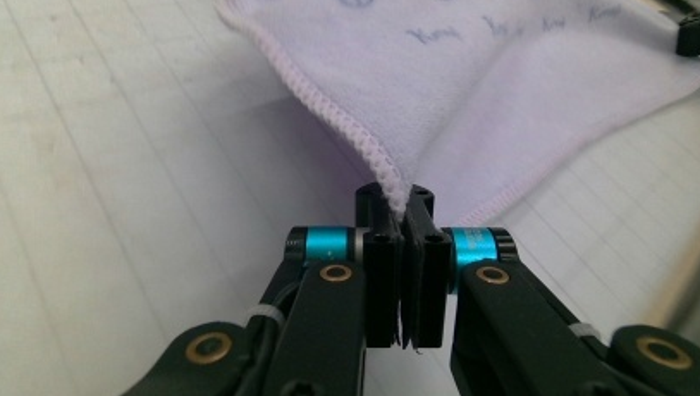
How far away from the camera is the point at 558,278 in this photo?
0.469 ft

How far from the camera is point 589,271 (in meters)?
0.148

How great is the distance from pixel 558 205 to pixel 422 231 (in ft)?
0.371

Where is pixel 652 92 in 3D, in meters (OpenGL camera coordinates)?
(0.205, 0.072, -0.248)

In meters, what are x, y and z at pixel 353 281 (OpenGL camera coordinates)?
(0.001, -0.015, -0.068)

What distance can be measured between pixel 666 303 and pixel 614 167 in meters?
0.073

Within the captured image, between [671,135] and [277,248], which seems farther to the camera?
[671,135]

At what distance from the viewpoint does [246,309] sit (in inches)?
4.20

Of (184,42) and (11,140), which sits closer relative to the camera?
(11,140)

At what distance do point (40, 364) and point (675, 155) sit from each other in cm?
29.7

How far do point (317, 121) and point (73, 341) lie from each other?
106 mm

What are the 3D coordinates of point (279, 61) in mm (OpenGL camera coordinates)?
(-20, 39, -105)

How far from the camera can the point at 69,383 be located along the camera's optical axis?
8.7cm

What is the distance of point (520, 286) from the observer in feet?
0.221

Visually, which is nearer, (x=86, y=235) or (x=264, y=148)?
(x=86, y=235)

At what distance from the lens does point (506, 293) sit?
66 millimetres

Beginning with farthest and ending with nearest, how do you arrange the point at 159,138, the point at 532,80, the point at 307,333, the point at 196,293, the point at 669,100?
1. the point at 669,100
2. the point at 532,80
3. the point at 159,138
4. the point at 196,293
5. the point at 307,333

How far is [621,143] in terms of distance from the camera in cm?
20.6

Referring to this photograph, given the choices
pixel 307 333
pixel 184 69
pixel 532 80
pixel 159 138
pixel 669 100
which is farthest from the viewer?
pixel 669 100

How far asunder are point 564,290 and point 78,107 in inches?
7.34

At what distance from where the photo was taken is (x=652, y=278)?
0.508 ft

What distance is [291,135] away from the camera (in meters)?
0.146

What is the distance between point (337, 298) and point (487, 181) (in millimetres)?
118
